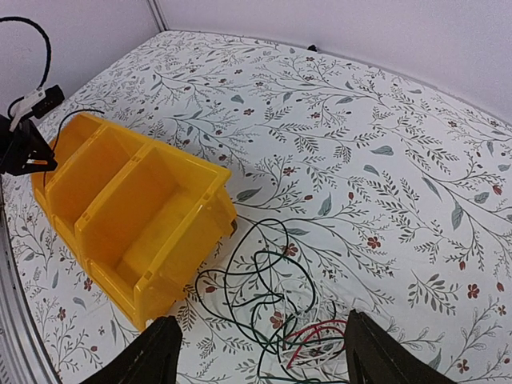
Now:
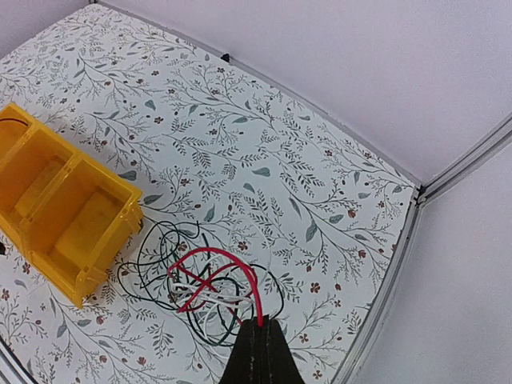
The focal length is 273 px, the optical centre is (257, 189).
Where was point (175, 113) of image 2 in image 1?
[267, 102]
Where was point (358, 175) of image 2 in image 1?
[491, 145]
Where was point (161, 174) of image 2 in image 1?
[257, 166]
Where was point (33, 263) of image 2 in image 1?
[92, 276]
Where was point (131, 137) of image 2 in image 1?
[218, 132]
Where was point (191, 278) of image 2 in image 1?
[305, 293]
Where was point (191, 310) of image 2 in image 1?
[304, 338]
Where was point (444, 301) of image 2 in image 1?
out of view
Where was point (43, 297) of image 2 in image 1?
[103, 319]
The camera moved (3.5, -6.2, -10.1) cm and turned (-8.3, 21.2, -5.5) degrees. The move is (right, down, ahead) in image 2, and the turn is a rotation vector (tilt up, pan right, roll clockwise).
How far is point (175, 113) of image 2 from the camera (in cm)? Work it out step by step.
Same point in image 1: (267, 102)
Lens distortion: too large to triangulate
Estimated depth: about 48.9 cm
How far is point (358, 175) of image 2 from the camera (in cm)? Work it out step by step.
Same point in image 1: (491, 145)
Lens distortion: too large to triangulate
Estimated depth: about 50.1 cm
